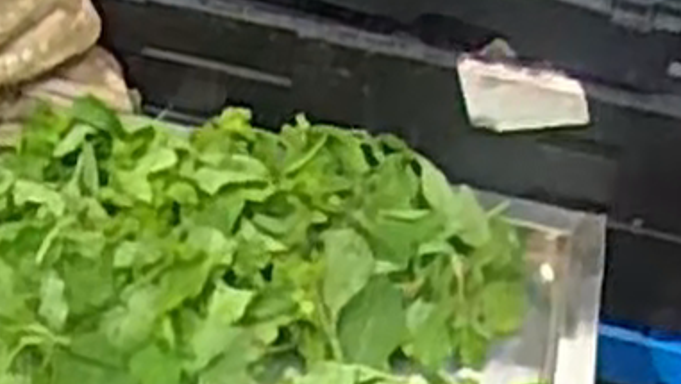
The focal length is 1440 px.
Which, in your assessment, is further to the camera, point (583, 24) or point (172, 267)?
point (583, 24)

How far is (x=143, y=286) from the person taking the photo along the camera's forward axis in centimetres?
65.5

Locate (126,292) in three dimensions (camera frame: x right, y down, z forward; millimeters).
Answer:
(-98, 46, 652)

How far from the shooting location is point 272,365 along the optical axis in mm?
686

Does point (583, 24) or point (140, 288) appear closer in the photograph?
point (140, 288)

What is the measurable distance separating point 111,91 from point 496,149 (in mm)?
204

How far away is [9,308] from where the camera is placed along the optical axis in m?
0.648

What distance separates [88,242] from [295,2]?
0.175m

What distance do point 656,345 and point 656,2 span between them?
0.211 m

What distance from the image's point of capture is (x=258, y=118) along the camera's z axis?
30.63 inches

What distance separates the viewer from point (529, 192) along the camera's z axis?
30.82 inches

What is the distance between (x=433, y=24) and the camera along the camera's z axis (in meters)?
0.739

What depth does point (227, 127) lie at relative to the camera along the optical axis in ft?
2.499

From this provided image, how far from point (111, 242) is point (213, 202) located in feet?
0.175

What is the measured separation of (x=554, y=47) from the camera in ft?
2.424

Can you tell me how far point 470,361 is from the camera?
703 mm

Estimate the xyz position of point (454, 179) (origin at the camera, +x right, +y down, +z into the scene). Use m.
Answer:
(0.061, -0.007, 0.779)

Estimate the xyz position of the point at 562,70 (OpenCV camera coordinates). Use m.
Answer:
(0.113, -0.062, 0.742)

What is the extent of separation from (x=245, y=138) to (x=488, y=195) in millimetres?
133

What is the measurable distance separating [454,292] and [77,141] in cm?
19.8
